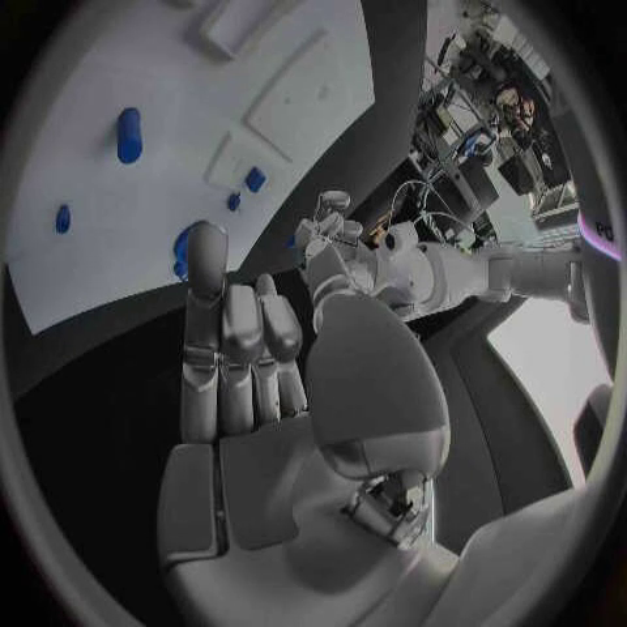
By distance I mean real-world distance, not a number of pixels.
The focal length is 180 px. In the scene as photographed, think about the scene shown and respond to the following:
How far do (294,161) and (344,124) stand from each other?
0.322 ft

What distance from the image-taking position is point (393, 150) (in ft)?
1.345

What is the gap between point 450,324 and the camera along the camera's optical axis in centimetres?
241.5

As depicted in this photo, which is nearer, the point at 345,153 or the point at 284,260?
the point at 345,153

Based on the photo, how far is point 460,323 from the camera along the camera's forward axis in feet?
7.279

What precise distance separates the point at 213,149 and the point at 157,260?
139mm

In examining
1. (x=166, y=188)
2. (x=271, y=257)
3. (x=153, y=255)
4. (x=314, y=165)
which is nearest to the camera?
(x=166, y=188)

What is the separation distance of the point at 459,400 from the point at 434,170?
1939mm

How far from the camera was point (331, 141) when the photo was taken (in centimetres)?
23.9

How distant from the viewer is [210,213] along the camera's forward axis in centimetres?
20.0

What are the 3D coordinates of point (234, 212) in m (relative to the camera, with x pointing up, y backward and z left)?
(0.121, -0.232, 0.111)

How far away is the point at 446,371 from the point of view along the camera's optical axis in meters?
1.925

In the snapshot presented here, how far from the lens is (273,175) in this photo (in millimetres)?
224

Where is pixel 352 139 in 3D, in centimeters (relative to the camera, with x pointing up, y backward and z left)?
(26.5, -26.5, -8.1)

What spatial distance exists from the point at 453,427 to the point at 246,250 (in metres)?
2.262

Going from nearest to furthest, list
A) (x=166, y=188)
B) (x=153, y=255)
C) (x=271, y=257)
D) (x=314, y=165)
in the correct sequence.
(x=166, y=188) → (x=153, y=255) → (x=314, y=165) → (x=271, y=257)

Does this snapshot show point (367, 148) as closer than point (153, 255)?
No

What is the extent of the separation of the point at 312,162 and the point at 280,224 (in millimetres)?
137

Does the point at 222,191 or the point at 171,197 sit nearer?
the point at 171,197

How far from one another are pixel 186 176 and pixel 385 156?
0.522m

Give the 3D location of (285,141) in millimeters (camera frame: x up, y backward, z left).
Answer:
(176, -182, 30)

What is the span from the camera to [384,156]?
40.9 centimetres

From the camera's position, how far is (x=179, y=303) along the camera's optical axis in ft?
1.005
